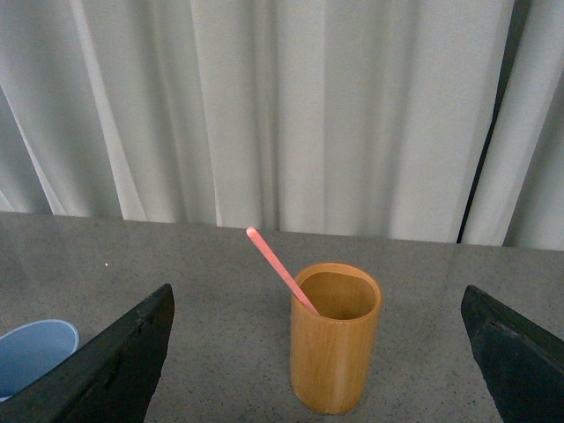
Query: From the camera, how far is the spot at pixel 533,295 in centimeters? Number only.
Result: 49.3
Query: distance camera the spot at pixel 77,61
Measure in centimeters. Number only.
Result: 55.9
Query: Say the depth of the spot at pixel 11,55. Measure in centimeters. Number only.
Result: 53.5
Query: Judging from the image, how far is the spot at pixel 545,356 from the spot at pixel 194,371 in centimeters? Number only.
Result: 38.6
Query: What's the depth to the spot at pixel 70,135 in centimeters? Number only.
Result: 63.0
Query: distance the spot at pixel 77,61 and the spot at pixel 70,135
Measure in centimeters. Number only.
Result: 13.7
